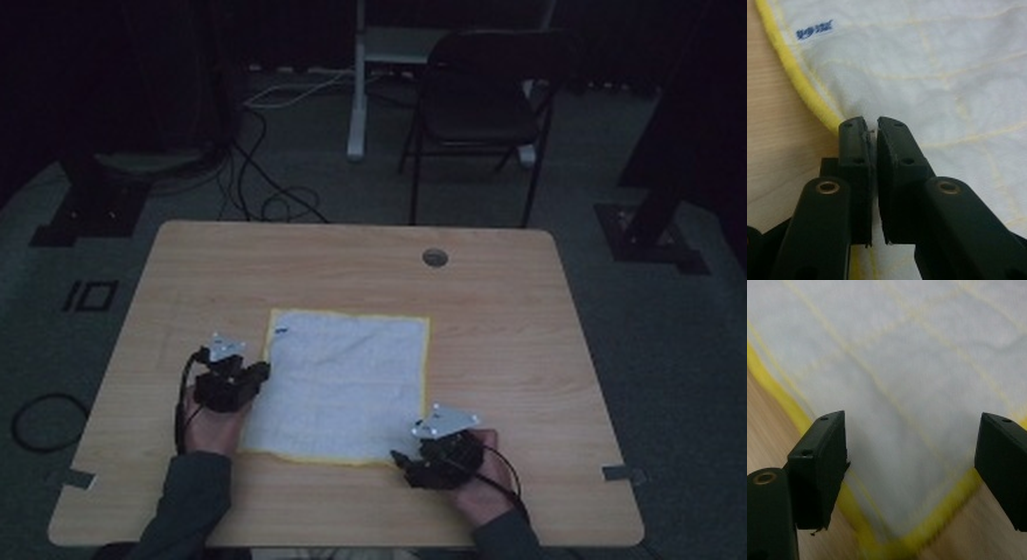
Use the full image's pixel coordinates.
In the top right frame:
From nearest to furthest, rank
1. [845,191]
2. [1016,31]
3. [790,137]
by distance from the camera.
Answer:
[845,191] < [790,137] < [1016,31]

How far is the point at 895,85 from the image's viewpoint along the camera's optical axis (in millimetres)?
163

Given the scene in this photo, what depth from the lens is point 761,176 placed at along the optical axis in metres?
0.12

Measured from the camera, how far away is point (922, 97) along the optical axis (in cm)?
16.6

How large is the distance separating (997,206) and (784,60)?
0.428ft

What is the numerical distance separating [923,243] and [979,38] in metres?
0.18

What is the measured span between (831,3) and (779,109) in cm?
8.5

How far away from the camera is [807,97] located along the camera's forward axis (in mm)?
136

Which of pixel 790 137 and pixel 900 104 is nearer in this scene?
pixel 790 137

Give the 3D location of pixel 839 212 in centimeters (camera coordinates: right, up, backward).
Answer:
(-1.0, -1.6, -6.1)

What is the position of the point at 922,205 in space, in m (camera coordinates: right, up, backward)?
(0.008, -0.016, -0.072)

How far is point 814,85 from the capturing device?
0.14 metres

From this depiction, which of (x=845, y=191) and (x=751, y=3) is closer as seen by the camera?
(x=845, y=191)

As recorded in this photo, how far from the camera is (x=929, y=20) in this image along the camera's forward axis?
20.1 cm

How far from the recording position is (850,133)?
0.09 m

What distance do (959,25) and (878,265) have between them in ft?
0.58

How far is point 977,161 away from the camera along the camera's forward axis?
15.7 centimetres

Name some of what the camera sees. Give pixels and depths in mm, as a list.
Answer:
- small blue label (816,29): 164 mm
- cloth (973,59): 198 mm
